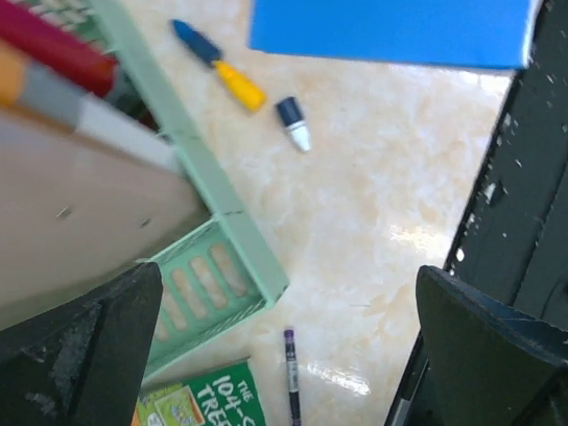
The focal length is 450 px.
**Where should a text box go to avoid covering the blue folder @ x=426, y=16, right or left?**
left

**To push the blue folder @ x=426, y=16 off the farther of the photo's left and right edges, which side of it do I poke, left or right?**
right

